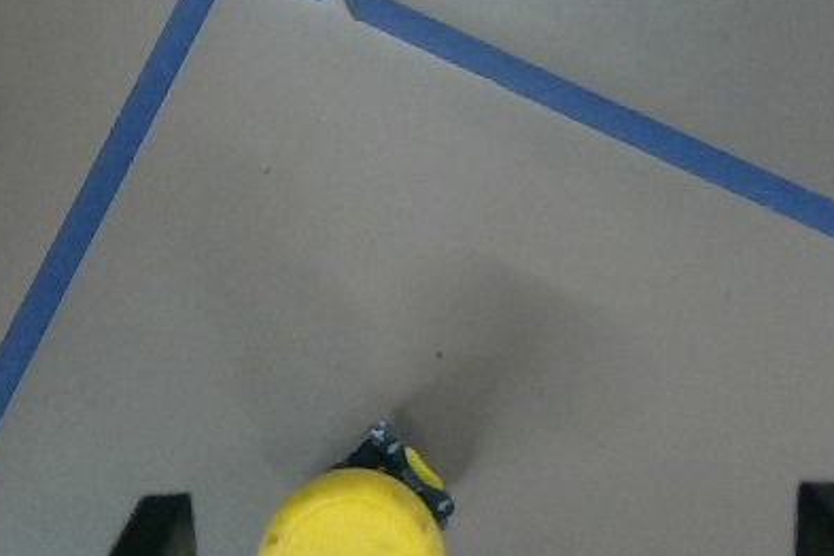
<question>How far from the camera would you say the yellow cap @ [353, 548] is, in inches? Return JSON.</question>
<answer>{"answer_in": 8.0}</answer>
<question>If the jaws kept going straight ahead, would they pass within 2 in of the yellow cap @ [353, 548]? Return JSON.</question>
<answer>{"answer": true}</answer>
